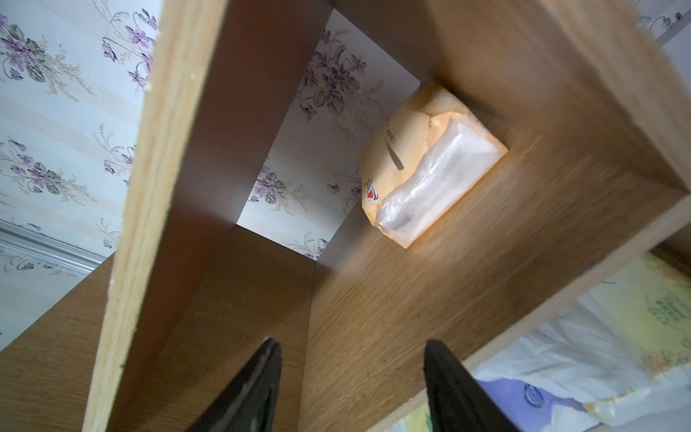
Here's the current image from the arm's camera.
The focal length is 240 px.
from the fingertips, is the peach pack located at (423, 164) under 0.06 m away no
